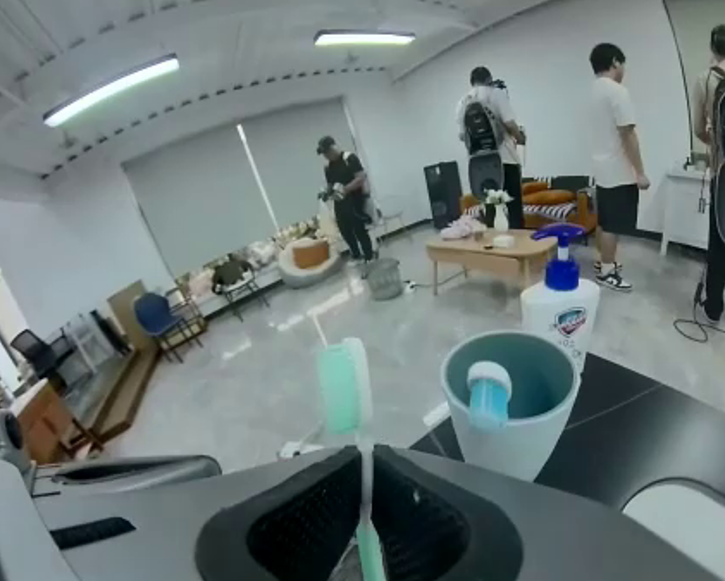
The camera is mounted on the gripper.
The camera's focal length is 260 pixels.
Next, the distance between the teal plastic cup at x=527, y=437 and the blue cap at x=562, y=274. Use meters.

I get 0.15m.

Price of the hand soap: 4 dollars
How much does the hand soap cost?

4 dollars

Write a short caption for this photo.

A gripper holds up a toothbrush in a bright room with several people in the background.

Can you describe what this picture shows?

A black gripper holds an item with a pale green head near a cup and a pump bottle, while people stand around a large room with chairs, a sofa and a wooden table.

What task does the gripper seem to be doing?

It seems to be handling a toothbrush, perhaps taking it out of a cup or putting it back.

What's the distance to the blue cap at x=562, y=274 from the camera position in meters?

About 0.19m.

Depth reading at the teal plastic cup at x=527, y=437 in meters?

That's 0.10m.

